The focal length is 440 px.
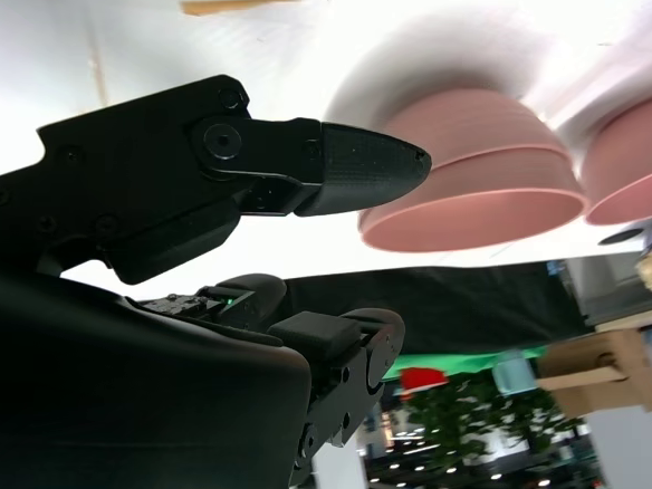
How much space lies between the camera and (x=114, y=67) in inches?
7.43

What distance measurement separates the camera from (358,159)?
0.340 ft

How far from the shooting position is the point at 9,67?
0.177m

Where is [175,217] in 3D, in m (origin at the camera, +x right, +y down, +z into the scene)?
(-0.028, -0.005, 0.081)

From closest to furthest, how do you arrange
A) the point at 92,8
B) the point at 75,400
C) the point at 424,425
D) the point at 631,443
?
the point at 75,400
the point at 92,8
the point at 631,443
the point at 424,425

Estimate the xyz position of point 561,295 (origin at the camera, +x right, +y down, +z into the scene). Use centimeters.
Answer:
(51.5, 11.1, 96.2)

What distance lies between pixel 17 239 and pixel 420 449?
14.852 feet

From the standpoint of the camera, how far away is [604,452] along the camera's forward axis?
1.718 metres

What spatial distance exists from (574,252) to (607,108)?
0.391 m

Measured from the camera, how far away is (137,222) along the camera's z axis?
77 mm

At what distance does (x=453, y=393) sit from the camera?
2.690m

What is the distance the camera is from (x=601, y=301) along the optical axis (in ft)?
5.220

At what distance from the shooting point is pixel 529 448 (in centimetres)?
270.7

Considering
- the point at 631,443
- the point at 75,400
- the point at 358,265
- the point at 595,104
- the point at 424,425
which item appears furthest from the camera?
the point at 424,425

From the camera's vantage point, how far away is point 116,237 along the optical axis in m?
0.075

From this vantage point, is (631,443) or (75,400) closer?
(75,400)

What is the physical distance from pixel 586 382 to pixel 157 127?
1796mm

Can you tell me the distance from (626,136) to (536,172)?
5.22 inches

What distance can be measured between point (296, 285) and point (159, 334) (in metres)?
0.723

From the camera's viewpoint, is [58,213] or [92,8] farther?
[92,8]

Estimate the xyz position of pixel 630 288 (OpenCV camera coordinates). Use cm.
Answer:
(105.1, 15.3, 151.2)

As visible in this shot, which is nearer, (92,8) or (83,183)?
(83,183)

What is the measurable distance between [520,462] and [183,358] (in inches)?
167.23
